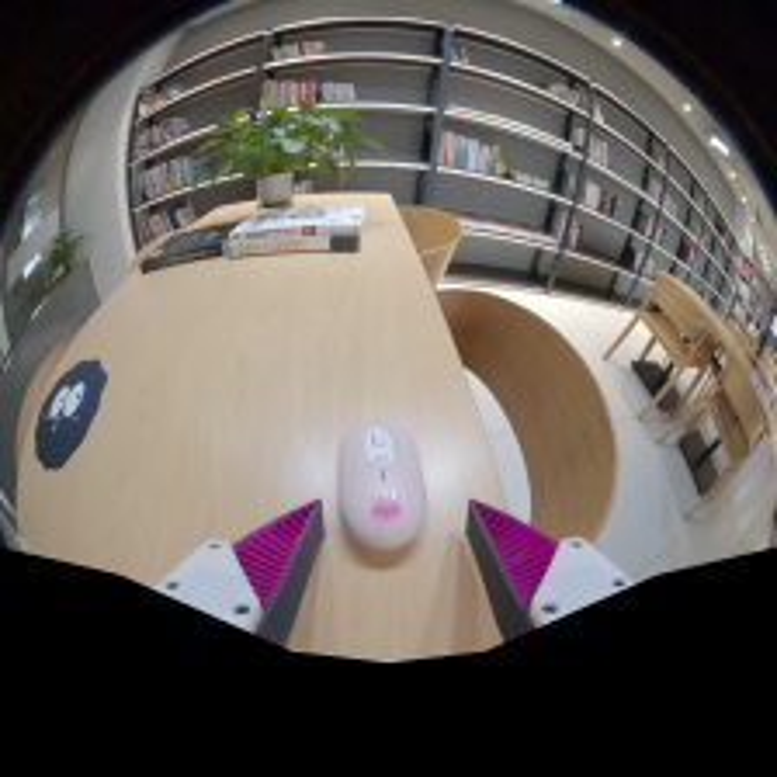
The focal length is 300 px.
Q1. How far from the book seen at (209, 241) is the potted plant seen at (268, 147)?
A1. Around 9.8 inches

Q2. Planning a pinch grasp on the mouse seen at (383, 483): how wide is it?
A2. Around 2.2 inches

